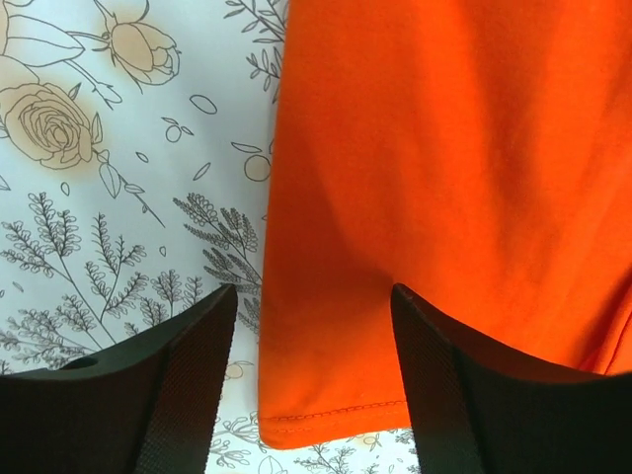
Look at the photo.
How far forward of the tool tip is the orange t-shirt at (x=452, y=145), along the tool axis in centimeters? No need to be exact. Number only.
2

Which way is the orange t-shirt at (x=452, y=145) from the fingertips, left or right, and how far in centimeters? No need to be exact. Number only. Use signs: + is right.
5

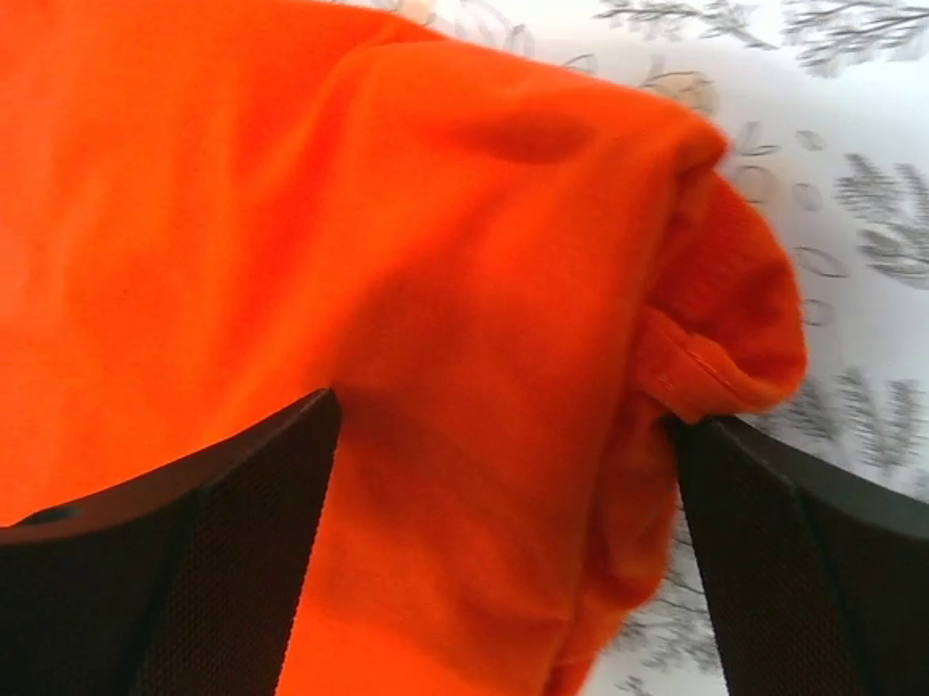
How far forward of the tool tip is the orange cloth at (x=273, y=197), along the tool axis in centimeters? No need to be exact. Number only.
4

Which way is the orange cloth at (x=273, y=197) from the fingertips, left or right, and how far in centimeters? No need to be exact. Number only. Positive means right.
-6

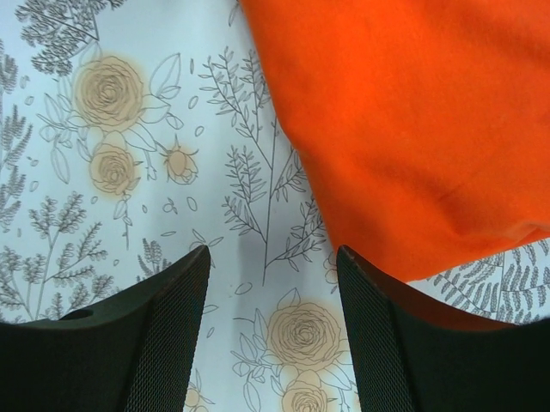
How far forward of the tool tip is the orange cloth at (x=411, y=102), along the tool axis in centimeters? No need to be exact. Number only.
6

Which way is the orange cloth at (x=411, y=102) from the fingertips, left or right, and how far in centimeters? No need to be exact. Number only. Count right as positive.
6

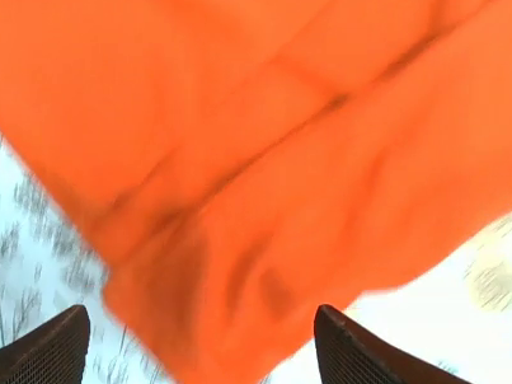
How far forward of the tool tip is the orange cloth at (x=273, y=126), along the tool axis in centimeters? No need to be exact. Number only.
10

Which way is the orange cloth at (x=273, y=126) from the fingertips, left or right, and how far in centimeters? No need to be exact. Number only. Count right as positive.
3

